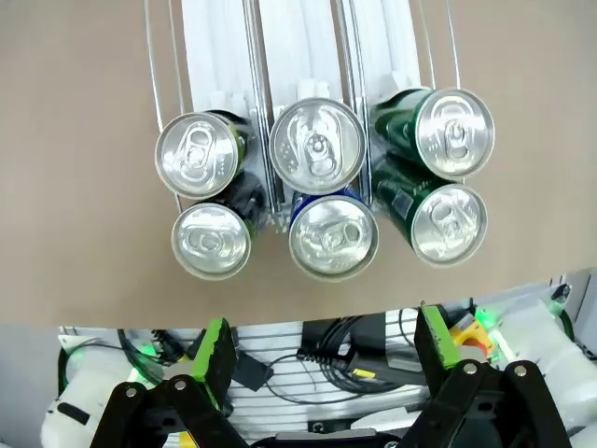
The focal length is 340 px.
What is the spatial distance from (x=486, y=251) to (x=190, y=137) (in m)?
0.332

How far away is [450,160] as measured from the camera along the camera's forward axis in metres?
0.174

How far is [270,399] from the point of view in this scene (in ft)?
1.982

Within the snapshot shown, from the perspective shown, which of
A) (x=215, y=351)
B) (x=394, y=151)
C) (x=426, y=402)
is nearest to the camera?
(x=215, y=351)

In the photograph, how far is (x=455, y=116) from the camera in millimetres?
166

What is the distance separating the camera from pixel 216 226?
0.670 feet

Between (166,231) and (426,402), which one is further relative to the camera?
(426,402)

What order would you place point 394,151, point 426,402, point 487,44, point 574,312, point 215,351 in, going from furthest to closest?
point 574,312, point 426,402, point 487,44, point 394,151, point 215,351

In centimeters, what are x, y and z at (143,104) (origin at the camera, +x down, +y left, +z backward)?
(-12.2, 15.2, -29.4)

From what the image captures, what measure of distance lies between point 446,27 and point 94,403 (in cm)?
70.2

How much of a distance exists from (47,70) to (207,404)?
39.0 cm

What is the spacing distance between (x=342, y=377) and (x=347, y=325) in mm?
120

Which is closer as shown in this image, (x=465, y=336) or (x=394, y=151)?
(x=394, y=151)

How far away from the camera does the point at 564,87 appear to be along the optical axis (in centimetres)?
28.1

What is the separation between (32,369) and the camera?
160.8 cm

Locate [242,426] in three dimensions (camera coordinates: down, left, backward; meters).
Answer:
(0.426, 0.120, -0.636)

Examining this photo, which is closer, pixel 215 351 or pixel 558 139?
pixel 215 351

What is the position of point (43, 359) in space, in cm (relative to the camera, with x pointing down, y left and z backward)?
(82.4, 159.1, -156.8)

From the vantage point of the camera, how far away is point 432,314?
0.414 ft

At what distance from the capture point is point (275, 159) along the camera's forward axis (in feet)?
0.574

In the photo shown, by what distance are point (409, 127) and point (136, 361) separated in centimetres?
60.0

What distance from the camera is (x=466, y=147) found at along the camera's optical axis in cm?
17.1

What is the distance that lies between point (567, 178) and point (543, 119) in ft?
0.280
